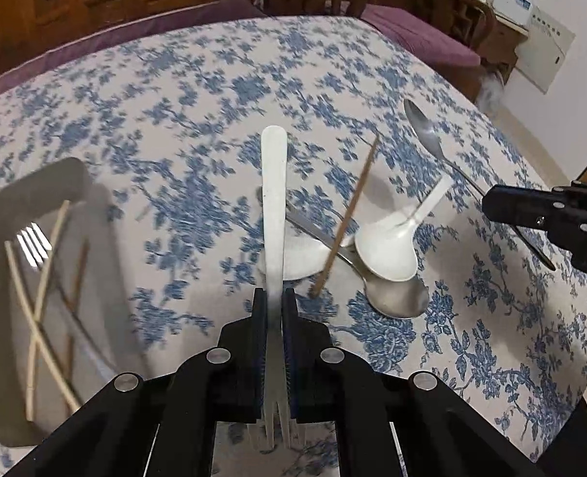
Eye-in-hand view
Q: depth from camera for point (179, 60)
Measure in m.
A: 0.373
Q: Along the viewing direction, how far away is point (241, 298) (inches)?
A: 8.1
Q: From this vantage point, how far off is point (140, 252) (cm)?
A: 21.3
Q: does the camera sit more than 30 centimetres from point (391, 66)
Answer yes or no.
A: yes
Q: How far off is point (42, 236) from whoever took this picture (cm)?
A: 19.6
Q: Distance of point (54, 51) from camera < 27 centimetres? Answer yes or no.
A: no
